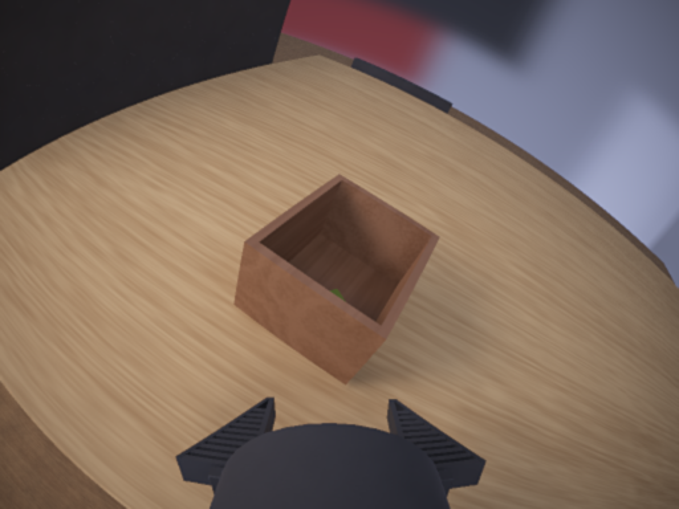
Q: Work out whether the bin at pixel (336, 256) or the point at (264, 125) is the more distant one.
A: point at (264, 125)
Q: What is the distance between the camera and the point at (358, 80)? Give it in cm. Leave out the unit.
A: 76.7
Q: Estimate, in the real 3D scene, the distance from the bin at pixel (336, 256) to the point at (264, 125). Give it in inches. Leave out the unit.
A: 9.8
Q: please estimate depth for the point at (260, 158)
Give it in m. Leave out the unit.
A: 0.381
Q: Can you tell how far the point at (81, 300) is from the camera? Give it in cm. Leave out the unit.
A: 19.3
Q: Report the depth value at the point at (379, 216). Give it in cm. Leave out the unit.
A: 27.8
